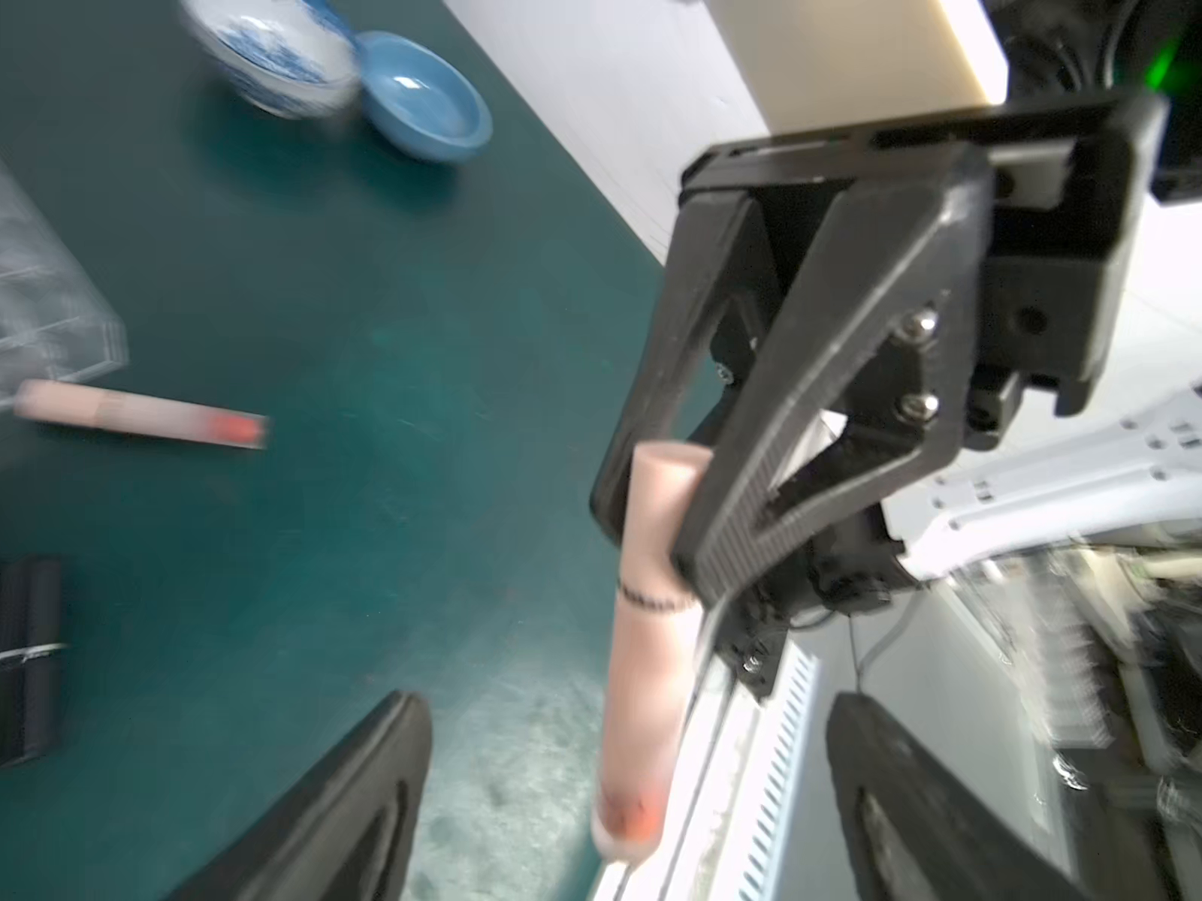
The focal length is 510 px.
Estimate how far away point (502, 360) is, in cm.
43.0
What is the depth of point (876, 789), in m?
0.079
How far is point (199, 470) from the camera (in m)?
0.272
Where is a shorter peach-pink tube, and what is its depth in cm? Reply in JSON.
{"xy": [660, 611], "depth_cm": 10.1}
